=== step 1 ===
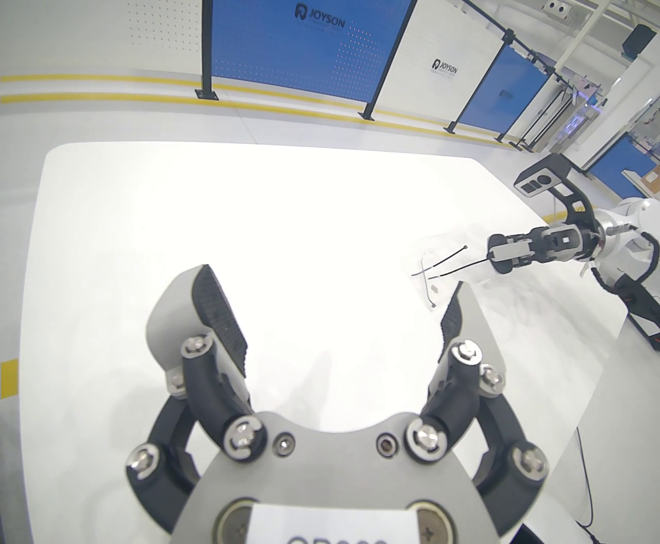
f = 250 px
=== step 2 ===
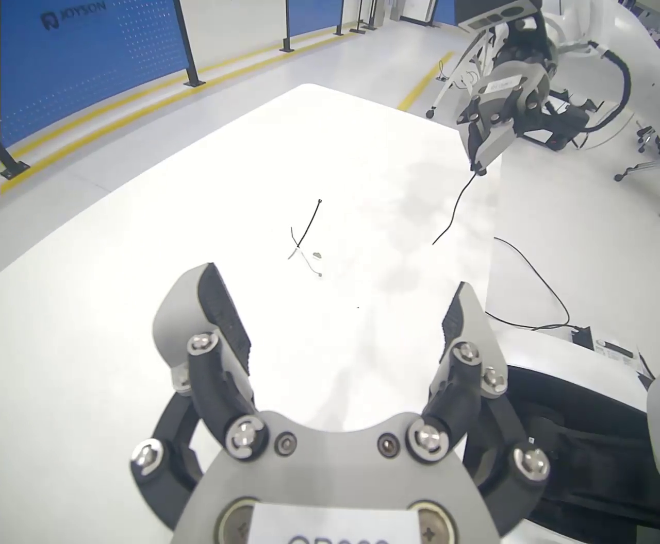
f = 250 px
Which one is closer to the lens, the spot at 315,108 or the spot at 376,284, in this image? The spot at 376,284 is closest.
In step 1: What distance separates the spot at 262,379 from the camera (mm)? Looks like 207 mm.
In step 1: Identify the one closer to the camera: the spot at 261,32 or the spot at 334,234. The closer one is the spot at 334,234.
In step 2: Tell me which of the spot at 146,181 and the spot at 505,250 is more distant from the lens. Probably the spot at 505,250.
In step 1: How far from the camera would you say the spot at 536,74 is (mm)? Depth: 2828 mm.
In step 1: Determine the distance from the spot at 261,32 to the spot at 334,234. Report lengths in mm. About 1875 mm.
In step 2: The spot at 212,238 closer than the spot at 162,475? no
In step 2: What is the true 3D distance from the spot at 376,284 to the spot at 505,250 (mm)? Looks like 1205 mm.
